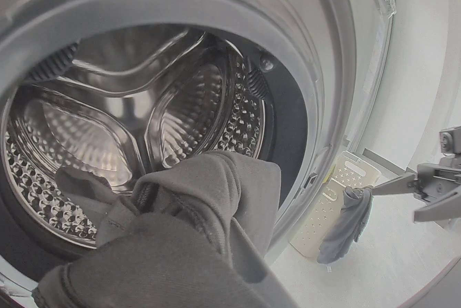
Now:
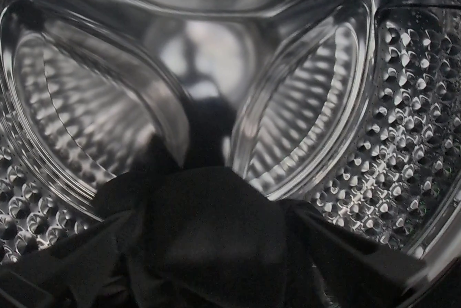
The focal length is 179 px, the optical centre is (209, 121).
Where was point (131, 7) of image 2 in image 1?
[94, 90]
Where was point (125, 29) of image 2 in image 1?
[94, 100]
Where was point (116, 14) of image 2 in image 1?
[87, 94]
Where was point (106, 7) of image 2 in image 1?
[82, 91]
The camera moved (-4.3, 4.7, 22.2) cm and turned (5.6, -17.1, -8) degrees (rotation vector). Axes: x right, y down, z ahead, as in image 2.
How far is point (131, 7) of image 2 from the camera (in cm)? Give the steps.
Same point in image 1: (94, 90)
Lens distortion: too large to triangulate
Depth ≈ 12.9 cm
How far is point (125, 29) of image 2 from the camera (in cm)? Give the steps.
Same point in image 1: (94, 100)
Lens distortion: too large to triangulate
Depth ≈ 13.2 cm
